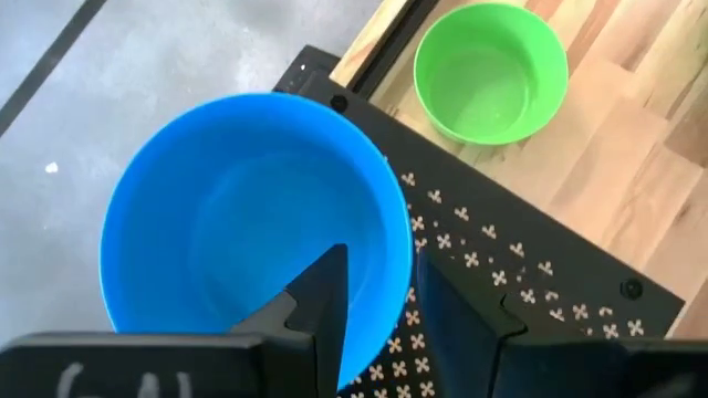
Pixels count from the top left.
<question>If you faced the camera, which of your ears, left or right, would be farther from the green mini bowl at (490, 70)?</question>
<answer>Right.</answer>
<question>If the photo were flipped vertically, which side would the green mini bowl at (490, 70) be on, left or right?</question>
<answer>Right.</answer>
